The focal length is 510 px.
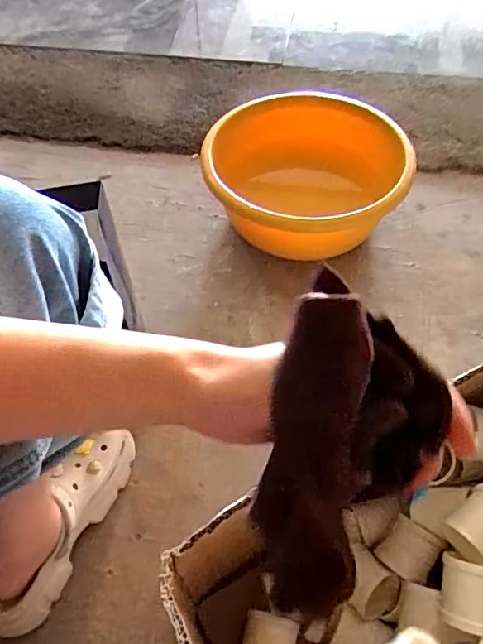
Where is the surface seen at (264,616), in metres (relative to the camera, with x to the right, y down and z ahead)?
(0.024, 0.309, 0.538)

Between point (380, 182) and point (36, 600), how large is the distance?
0.902 m

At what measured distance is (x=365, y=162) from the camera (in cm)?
100.8

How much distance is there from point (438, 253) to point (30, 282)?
0.804 meters

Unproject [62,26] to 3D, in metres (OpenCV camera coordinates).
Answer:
(-0.475, -0.784, 1.359)

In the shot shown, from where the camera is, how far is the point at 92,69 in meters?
1.250

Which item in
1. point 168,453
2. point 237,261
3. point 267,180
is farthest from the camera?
point 267,180

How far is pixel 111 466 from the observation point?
62.8cm

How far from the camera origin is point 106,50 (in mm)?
1316

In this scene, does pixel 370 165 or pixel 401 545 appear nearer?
pixel 401 545

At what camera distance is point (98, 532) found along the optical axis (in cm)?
66.0

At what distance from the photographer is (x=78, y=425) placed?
267 millimetres

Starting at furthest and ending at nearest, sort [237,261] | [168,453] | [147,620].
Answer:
[237,261], [168,453], [147,620]

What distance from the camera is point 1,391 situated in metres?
0.254

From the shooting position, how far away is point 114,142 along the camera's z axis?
1163 millimetres

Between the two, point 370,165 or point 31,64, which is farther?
point 31,64

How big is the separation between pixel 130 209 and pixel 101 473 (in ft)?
1.908

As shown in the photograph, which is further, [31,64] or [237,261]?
[31,64]

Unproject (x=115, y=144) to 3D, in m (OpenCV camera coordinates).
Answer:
(-0.286, -0.403, 1.162)

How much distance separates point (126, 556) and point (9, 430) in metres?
0.442

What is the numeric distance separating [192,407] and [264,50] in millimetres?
1296

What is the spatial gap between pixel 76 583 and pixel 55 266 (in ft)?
1.522

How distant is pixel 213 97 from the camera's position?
1.197m
